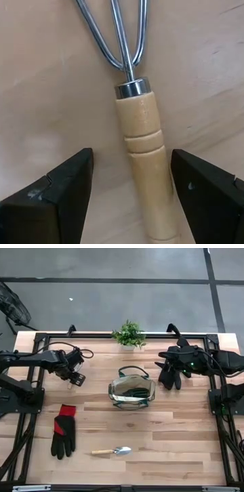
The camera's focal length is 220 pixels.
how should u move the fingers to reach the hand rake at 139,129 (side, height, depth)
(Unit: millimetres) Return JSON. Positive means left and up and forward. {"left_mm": -2, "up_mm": 21, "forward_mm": -8}
